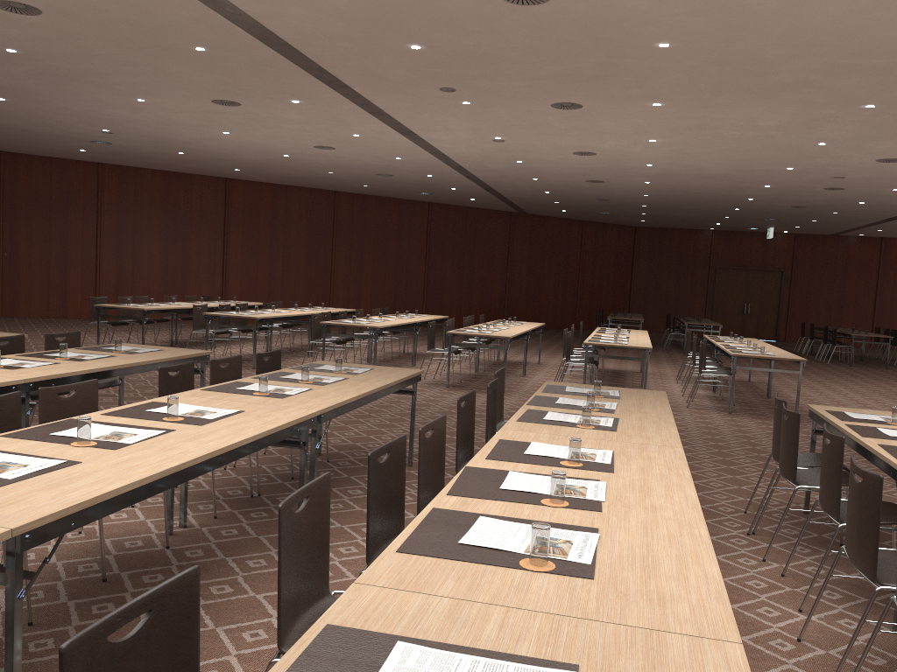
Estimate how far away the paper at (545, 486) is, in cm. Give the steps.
Edge pixels: (504, 479), (605, 492)
True size ≈ 40.3 cm
Size in pixels = √((605 − 504)² + (492 − 479)²) = 102 px
Focal length ≈ 780 px
Depth = focal length × true size / size in pixels = 780 × 40.3 / 102 = 308.2 cm
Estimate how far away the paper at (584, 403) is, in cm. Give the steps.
Edge pixels: (557, 400), (616, 406)
True size ≈ 40.8 cm
Size in pixels = √((616 − 557)² + (406 − 400)²) = 59 px
Depth = focal length × true size / size in pixels = 780 × 40.8 / 59 = 539.4 cm
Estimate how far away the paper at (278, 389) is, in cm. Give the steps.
Edge pixels: (240, 387), (301, 392)
True size ≈ 40.4 cm
Size in pixels = √((301 − 240)² + (392 − 387)²) = 61 px
Depth = focal length × true size / size in pixels = 780 × 40.4 / 61 = 516.6 cm
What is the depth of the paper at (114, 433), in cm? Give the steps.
Edge pixels: (50, 434), (164, 431)
True size ≈ 51.7 cm
Size in pixels = √((164 − 50)² + (434 − 431)²) = 114 px
Depth = focal length × true size / size in pixels = 780 × 51.7 / 114 = 353.7 cm
